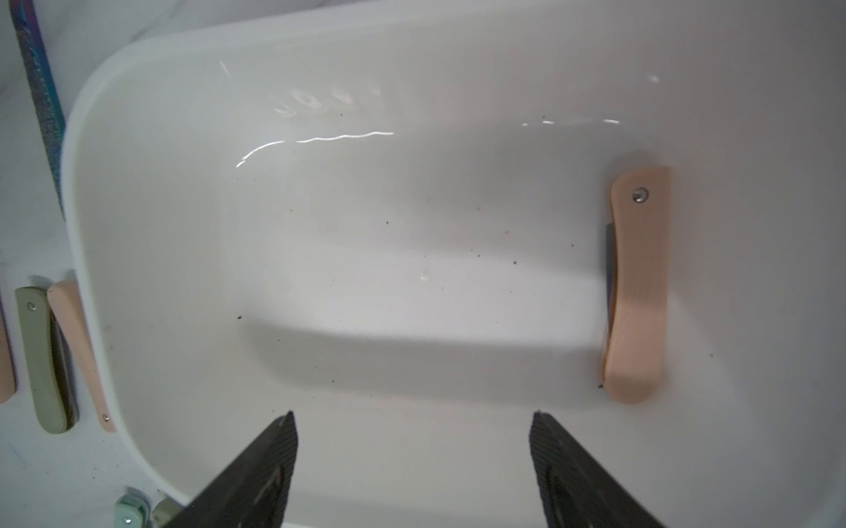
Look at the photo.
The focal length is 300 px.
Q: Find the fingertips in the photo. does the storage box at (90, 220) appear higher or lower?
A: Higher
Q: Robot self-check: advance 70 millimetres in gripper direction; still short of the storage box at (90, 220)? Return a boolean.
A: False
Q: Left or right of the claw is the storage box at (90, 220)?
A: left
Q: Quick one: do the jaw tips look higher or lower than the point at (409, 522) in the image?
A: Higher
